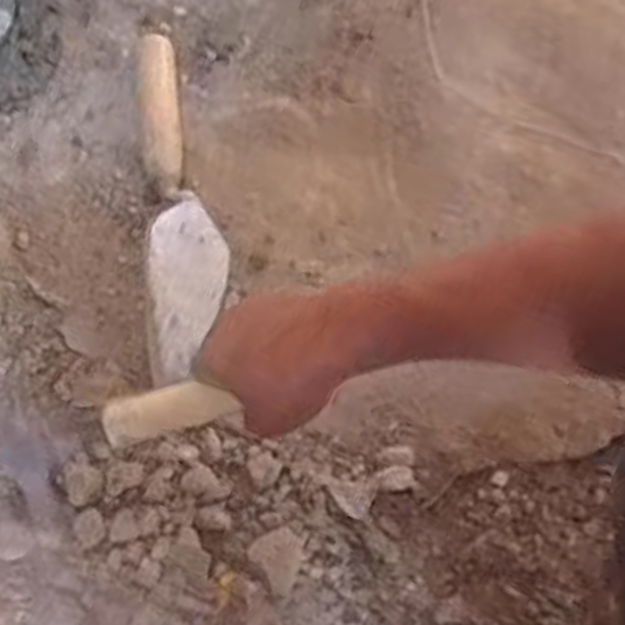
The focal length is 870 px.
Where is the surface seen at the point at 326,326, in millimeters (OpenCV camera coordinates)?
(7, 8, 472)

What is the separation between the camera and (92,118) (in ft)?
2.26

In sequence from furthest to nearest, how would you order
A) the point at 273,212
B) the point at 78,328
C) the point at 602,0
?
the point at 602,0 > the point at 273,212 > the point at 78,328

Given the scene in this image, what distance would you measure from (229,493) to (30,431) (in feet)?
0.48

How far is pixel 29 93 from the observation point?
2.223 ft

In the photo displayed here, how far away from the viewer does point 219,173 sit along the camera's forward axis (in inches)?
27.27

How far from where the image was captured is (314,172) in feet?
2.30

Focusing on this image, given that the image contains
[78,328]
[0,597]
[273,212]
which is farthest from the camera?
[273,212]

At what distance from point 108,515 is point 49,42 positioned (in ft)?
1.25

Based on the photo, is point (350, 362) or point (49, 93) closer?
point (350, 362)

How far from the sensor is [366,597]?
61.7 cm

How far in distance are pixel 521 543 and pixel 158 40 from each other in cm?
47.0

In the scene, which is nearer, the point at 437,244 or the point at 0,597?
the point at 0,597

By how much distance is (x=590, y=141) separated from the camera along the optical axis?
0.72 metres

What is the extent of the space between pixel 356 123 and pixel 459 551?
34.2 centimetres

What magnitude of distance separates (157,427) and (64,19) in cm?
36.5

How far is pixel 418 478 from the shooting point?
637 millimetres

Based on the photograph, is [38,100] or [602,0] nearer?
[38,100]

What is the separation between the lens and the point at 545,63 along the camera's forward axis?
0.75 meters

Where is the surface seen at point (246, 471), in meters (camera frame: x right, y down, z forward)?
(-0.048, 0.115, 0.626)

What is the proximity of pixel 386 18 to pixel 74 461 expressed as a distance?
445mm

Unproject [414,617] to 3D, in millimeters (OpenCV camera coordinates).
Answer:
(71, 215, 618)

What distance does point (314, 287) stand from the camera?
661 mm
